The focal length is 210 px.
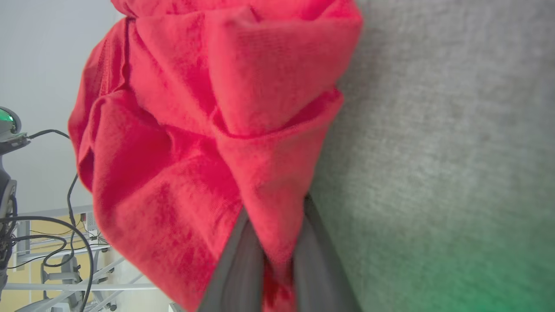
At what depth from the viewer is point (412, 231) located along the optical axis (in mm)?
63

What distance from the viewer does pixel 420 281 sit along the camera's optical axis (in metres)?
0.06

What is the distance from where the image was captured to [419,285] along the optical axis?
63 mm

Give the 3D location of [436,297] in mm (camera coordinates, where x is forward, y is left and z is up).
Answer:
(60, -48, -43)

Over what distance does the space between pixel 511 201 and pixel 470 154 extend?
0.046 feet

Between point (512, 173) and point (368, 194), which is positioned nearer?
point (512, 173)

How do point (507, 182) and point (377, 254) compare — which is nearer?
point (507, 182)

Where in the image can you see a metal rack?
[86, 287]

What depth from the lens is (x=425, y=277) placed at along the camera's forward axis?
6.2 centimetres

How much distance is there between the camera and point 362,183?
73 millimetres

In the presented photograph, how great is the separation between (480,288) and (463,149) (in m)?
0.04

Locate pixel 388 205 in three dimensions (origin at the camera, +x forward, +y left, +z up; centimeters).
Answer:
(6.8, -3.6, -1.7)

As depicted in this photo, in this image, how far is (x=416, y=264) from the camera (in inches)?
2.50

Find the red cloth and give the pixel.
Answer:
[208, 129]

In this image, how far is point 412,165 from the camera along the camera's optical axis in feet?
0.20

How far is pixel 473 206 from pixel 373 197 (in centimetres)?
2.6

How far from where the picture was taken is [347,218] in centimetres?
7.8

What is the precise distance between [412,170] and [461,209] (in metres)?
0.01
